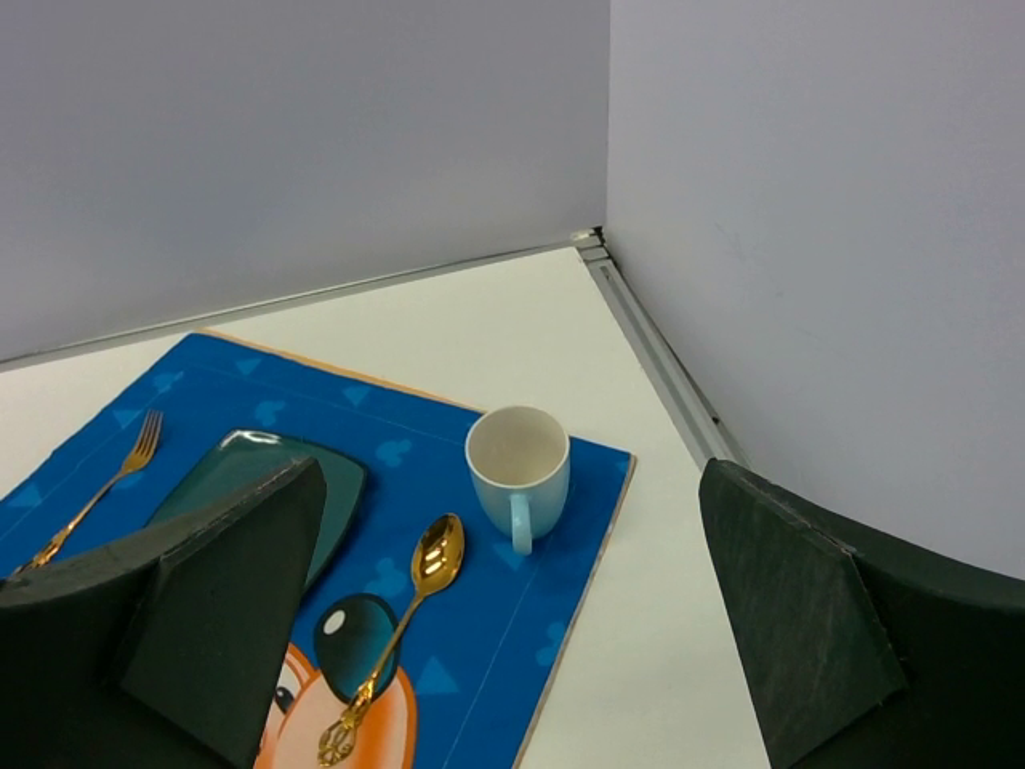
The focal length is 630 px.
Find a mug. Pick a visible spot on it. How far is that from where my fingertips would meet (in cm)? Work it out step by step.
Where the fingertips would meet: at (507, 470), depth ~ 14.9 cm
Mug: at (518, 447), depth ~ 54.3 cm
Ahead = object depth - fingertip depth = 54.3 - 14.9 = 39.4 cm
Right of the fingertips ~ 0.9 cm
Down from the fingertips ~ 3.6 cm
Straight-line distance = sqrt(ahead**2 + right**2 + down**2) = sqrt(39.4**2 + 0.9**2 + 3.6**2) = 39.6 cm
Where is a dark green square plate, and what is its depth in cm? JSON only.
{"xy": [247, 455], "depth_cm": 63.0}
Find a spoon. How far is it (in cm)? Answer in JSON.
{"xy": [439, 551], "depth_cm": 52.8}
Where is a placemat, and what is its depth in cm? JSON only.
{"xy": [457, 705], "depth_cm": 45.6}
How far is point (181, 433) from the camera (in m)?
0.67
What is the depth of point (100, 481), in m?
0.63
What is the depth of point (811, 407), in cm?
50.0
